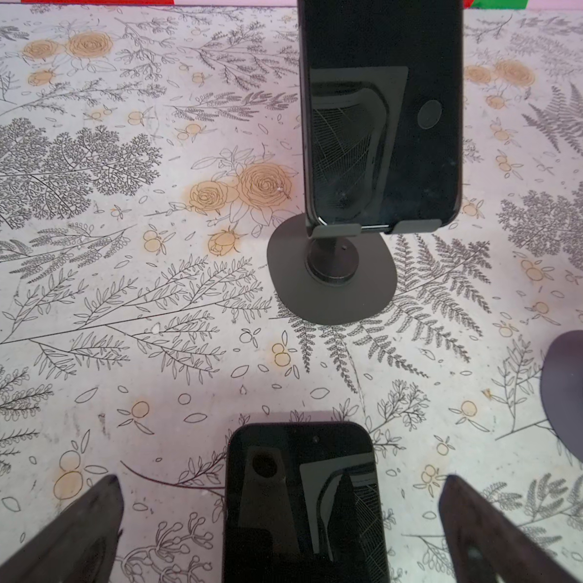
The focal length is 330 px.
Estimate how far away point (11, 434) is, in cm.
15.6
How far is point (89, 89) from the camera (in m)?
0.263
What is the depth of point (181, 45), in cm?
29.6
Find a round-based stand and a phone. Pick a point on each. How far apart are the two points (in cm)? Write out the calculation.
Round-based stand: at (350, 288), depth ≈ 20.0 cm
Phone: at (304, 527), depth ≈ 14.5 cm
Gap across the image ≈ 10.6 cm
Depth gap = 20.0 − 14.5 = 5.5 cm
Total distance = √(gap across the image² + depth gap²) = √(10.6² + 5.5²) = 11.9 cm
